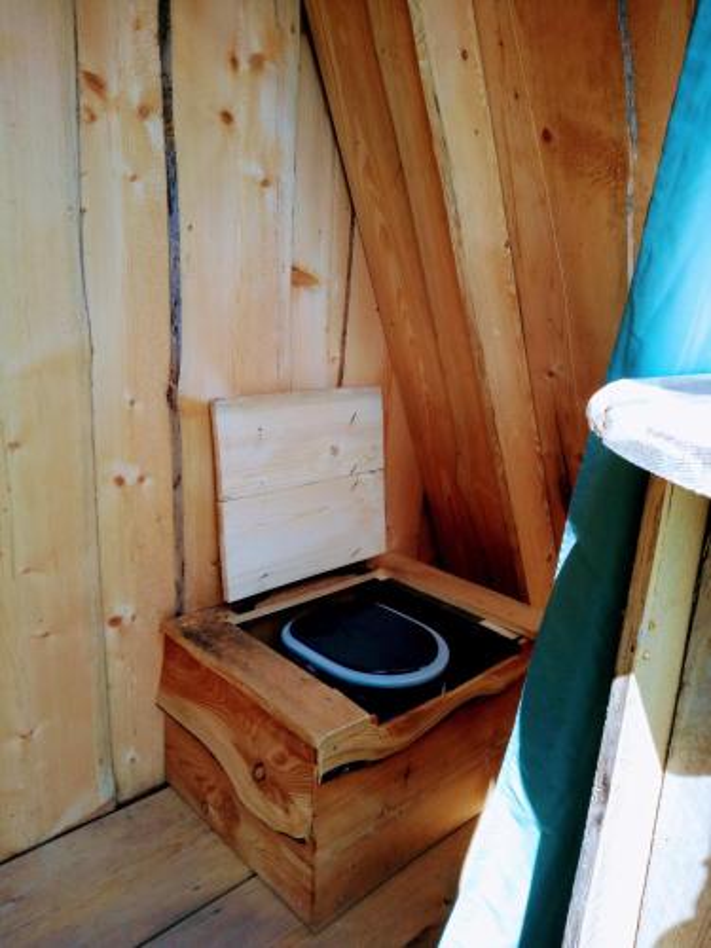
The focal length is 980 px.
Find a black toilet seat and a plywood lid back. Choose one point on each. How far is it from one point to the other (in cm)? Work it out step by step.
Black toilet seat: pixel (366, 645), depth ≈ 181.6 cm
Plywood lid back: pixel (298, 486), depth ≈ 199.1 cm
Offset in the image plane ≈ 32.5 cm
Depth offset = 199.1 - 181.6 = 17.5 cm
Straight-line distance = √(offset in the image plane² + depth offset²) = √(32.5² + 17.5²) = 36.9 cm
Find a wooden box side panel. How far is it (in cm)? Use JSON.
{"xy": [406, 801], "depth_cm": 176.9}
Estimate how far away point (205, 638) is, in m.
1.82
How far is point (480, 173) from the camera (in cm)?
166.1
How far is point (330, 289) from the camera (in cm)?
202.2
